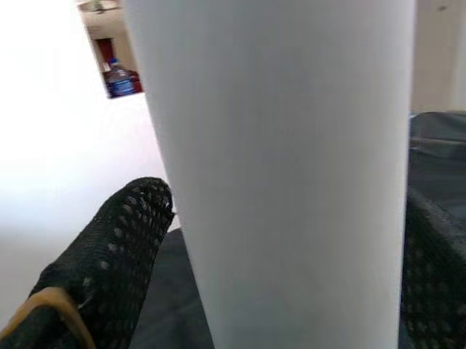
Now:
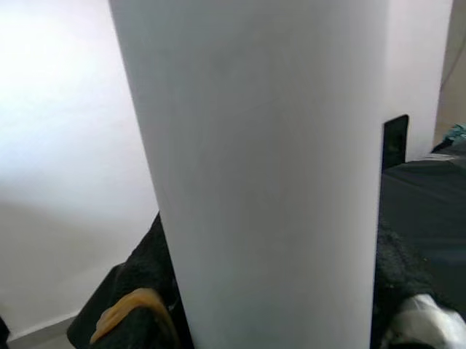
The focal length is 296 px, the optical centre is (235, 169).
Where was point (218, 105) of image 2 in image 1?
out of view
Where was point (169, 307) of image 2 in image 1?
on the gripper
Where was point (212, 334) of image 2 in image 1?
out of view
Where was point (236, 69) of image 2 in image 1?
out of view
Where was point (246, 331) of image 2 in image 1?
out of view
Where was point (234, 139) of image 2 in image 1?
out of view
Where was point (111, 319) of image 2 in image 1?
on the gripper
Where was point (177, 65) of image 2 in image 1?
out of view
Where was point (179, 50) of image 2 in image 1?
out of view
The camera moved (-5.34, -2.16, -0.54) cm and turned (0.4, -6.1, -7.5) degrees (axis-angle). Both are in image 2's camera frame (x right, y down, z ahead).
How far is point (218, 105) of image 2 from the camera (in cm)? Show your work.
Match in image 1: out of view, so can't triangulate
Depth: about 4.5 cm
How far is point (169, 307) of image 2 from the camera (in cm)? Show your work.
Match in image 1: it moves with the camera, so can't triangulate
Depth: about 5.9 cm
